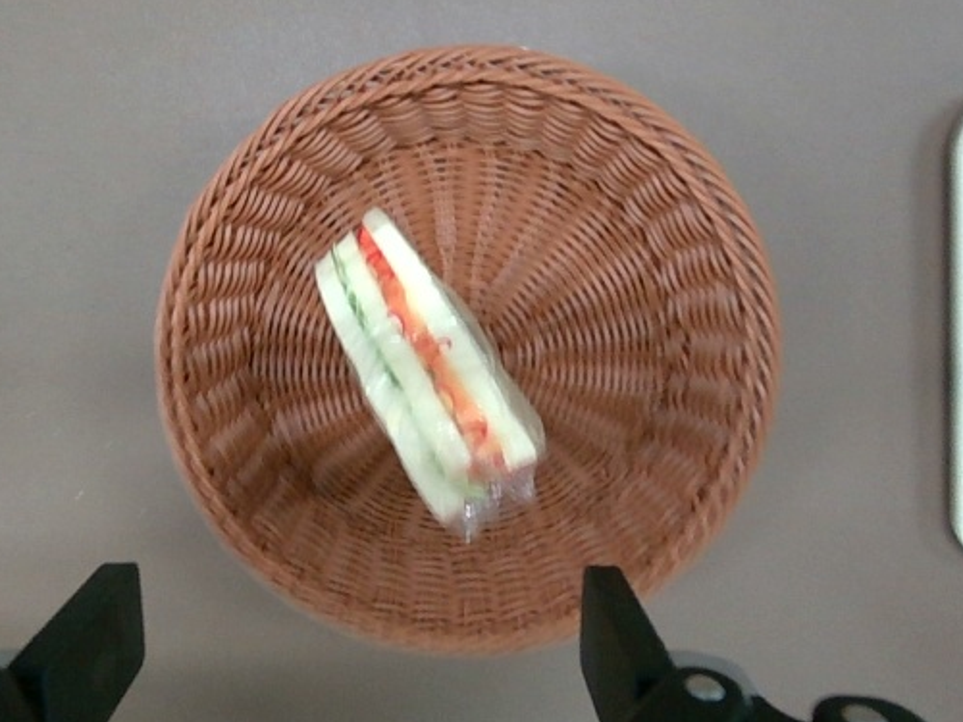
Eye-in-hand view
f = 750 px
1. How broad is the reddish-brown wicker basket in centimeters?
28.7 cm
